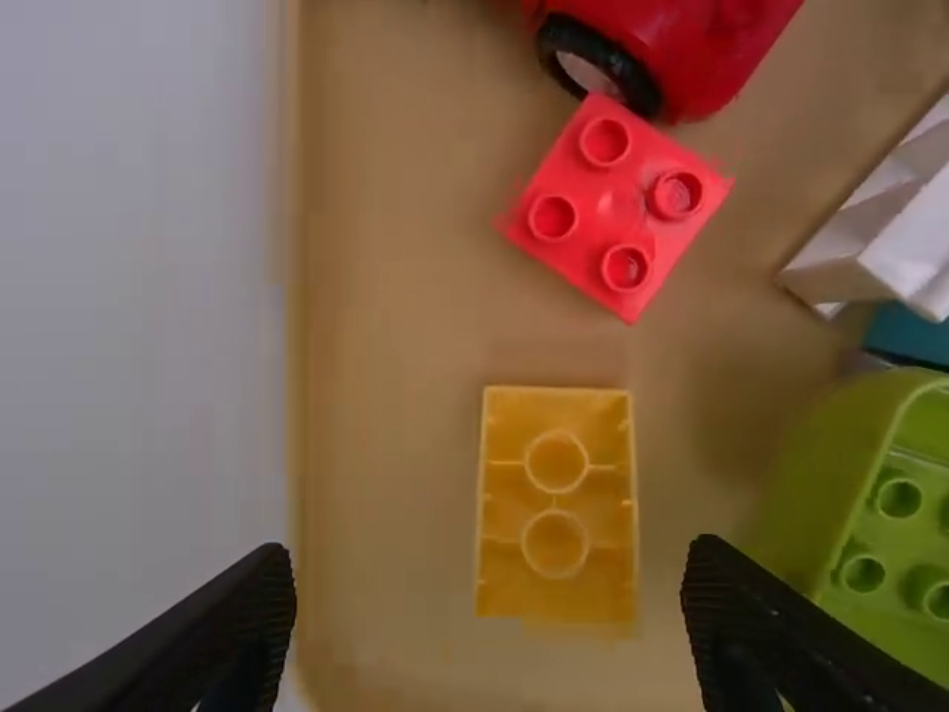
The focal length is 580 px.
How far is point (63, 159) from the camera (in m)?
0.143
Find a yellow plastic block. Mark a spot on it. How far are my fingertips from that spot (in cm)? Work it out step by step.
Where the fingertips would meet: at (490, 571), depth ~ 9.5 cm
Yellow plastic block: at (556, 506), depth ~ 12.3 cm
Ahead = object depth - fingertip depth = 12.3 - 9.5 = 2.8 cm
Right of the fingertips ~ 1.4 cm
Down from the fingertips ~ -0.4 cm
Straight-line distance = sqrt(ahead**2 + right**2 + down**2) = sqrt(2.8**2 + 1.4**2 + (-0.4)**2) = 3.2 cm
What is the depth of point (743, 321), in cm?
13.2
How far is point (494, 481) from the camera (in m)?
0.126
